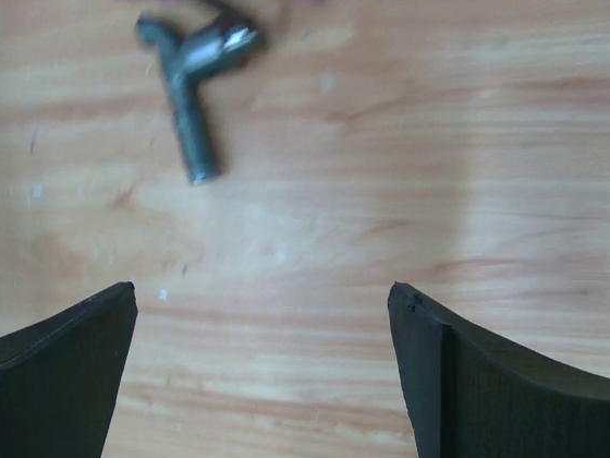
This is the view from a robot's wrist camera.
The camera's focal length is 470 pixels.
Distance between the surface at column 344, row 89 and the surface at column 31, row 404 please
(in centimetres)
22.6

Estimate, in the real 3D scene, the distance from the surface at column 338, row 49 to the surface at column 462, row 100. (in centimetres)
7.4

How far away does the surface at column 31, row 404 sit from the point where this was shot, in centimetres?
8.5

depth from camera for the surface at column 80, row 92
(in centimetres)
31.4

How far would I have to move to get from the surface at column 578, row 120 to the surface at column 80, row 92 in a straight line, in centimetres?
30.3

